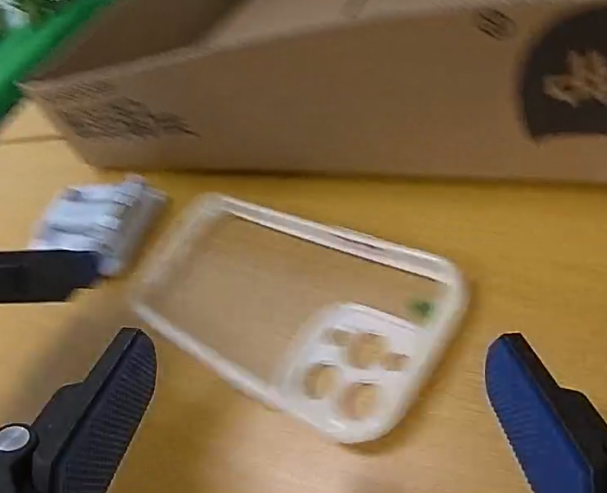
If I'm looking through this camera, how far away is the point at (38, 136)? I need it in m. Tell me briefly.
The z-distance from the camera to the point at (38, 136) is 0.516 m.
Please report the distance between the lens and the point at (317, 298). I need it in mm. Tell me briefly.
The z-distance from the camera to the point at (317, 298) is 205 mm.
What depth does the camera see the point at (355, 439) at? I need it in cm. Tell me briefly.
The distance from the camera to the point at (355, 439) is 16.1 cm.
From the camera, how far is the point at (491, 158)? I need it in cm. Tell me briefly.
The point at (491, 158) is at a depth of 18.3 cm.
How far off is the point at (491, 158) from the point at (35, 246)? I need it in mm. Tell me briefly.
Taking depth into account, the point at (35, 246) and the point at (491, 158) are 289 mm apart.
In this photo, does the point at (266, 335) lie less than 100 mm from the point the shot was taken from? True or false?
False.
